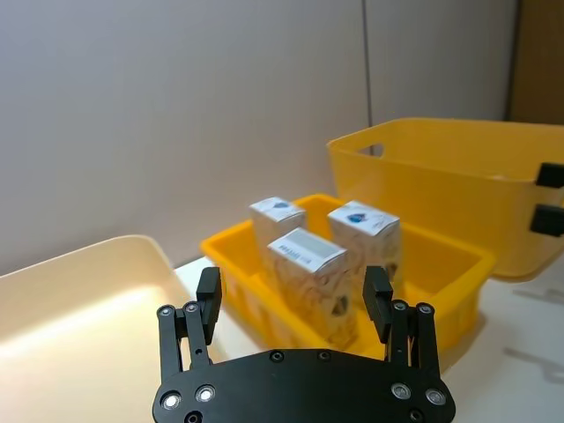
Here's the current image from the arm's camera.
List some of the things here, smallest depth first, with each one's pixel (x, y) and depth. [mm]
small cardboard box: [310, 271], 260 mm
small cardboard box: [370, 235], 292 mm
yellow plastic bin: [443, 272], 331 mm
yellow plastic bin: [471, 181], 335 mm
small cardboard box: [272, 218], 343 mm
beige plastic tray: [79, 339], 375 mm

